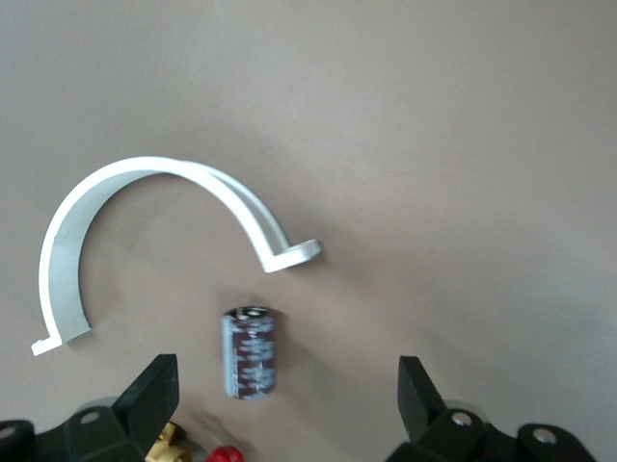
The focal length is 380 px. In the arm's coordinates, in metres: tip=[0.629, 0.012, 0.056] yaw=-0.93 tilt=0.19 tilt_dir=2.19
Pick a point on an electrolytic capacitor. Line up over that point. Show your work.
Electrolytic capacitor: at (251, 352)
Spot straight below the gripper: (314, 328)
Error right in the image ≈ -0.032 m
Error up in the image ≈ -0.007 m
Image right, in the arm's axes = (cos(yaw), sin(yaw)) = (cos(-0.93), sin(-0.93)) = (0.598, -0.802)
Image up, in the arm's axes = (-sin(yaw), cos(yaw)) = (0.802, 0.598)
Move = error right × image right + error up × image up = -0.032 × (0.598, -0.802) + (-0.007) × (0.802, 0.598) = (-0.025, 0.021) m
Goal = tip + move = (0.629, 0.012) + (-0.025, 0.021) = (0.604, 0.033) m
Length of the move = √((-0.025)² + 0.021²) = 0.033 m
Lined up before the move (within 0.02 m)? 0.033 ≥ 0.02, so no
